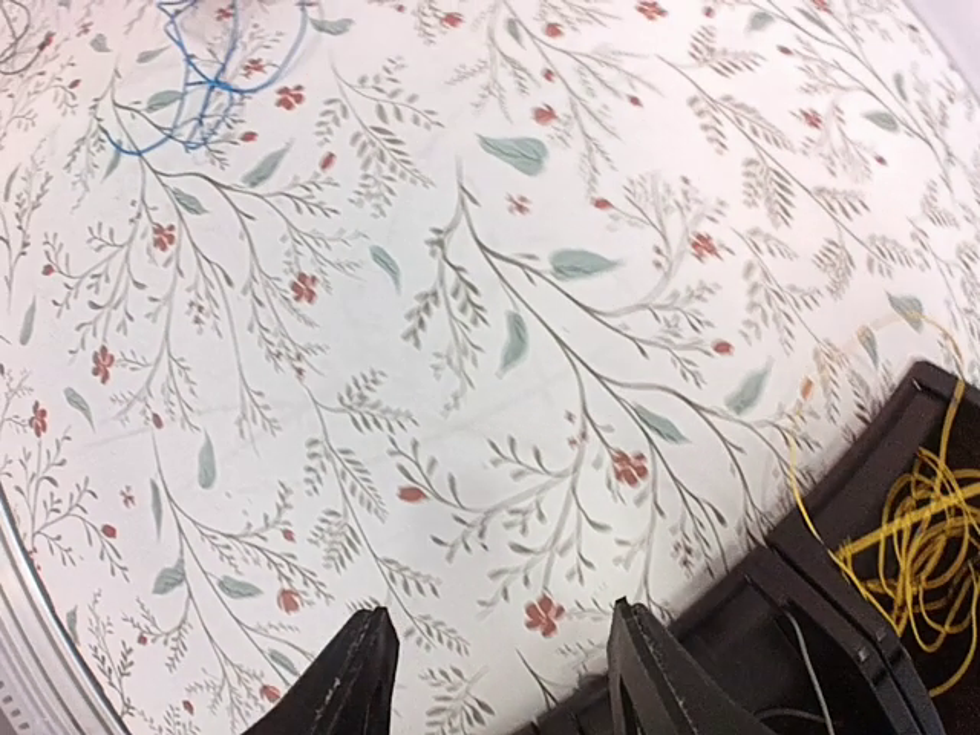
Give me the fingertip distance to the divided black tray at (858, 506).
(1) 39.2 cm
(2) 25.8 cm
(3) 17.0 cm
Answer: 3
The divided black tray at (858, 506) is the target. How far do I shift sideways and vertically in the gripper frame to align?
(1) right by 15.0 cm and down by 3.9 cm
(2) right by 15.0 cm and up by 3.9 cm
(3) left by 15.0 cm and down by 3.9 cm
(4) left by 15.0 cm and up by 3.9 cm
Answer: 1
